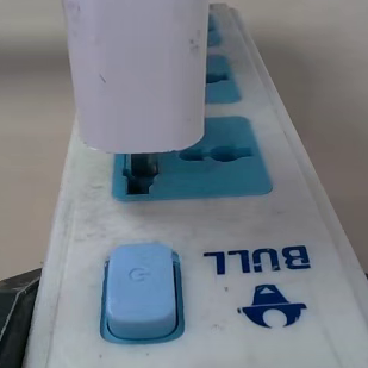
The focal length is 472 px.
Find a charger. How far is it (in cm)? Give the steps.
Pixel: (134, 49)
Edge pixels: (68, 53), (206, 53)
Span in the image = 206 − 68 = 138 px
Actual span ≈ 2.1 cm
Distance = focal length × actual span / span in the image = 472 × 2.1 / 138 = 7.2 cm
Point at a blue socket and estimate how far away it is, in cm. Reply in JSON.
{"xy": [192, 161], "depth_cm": 9.9}
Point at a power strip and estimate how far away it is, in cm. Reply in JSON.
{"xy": [211, 312], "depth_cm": 7.0}
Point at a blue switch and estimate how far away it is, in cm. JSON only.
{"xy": [138, 292], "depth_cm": 7.0}
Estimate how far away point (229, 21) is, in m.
0.179
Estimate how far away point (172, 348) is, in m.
0.067
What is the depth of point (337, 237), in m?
0.081
